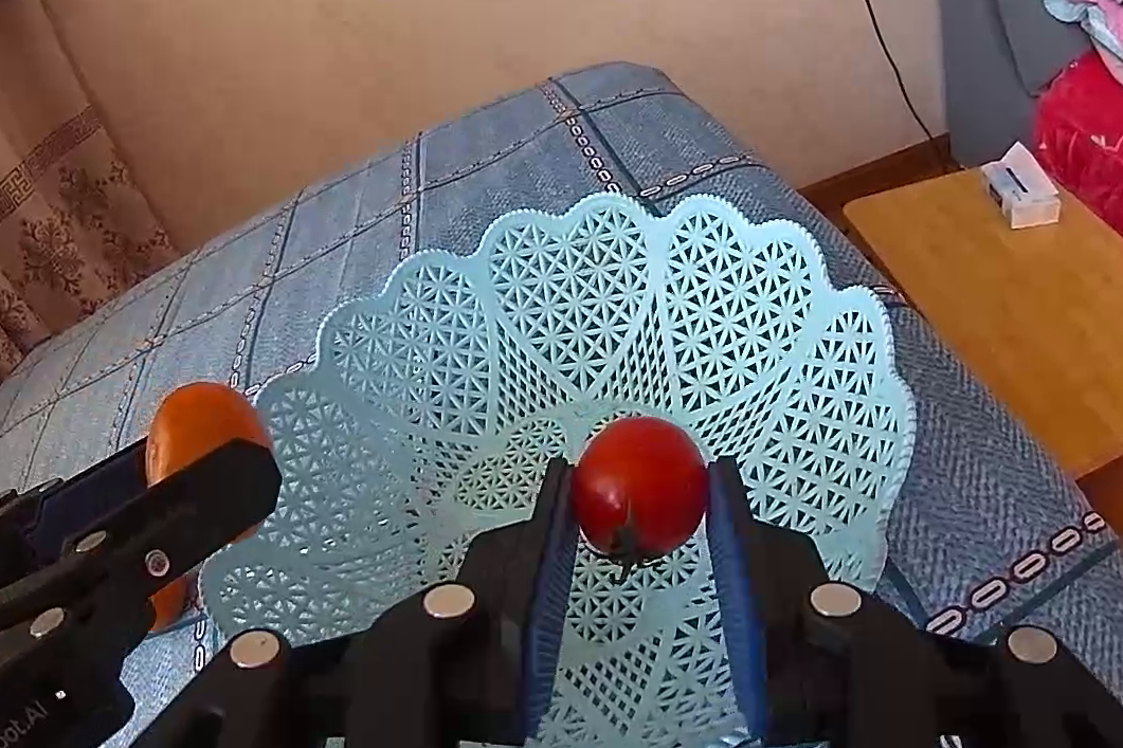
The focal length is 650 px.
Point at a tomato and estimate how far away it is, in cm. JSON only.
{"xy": [639, 482], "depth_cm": 11.2}
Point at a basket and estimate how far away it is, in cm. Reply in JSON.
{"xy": [754, 300], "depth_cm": 22.2}
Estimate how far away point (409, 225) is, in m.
0.398
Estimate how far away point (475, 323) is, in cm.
26.2
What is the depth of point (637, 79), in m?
0.472
